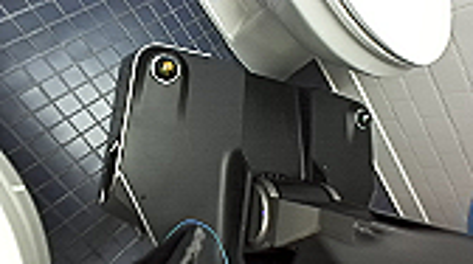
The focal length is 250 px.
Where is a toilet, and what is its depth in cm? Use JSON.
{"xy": [381, 37], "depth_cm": 44.7}
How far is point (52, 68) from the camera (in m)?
0.625
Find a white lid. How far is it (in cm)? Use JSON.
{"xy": [406, 23], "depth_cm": 47.2}
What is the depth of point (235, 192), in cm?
46.7
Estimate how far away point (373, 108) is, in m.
0.966
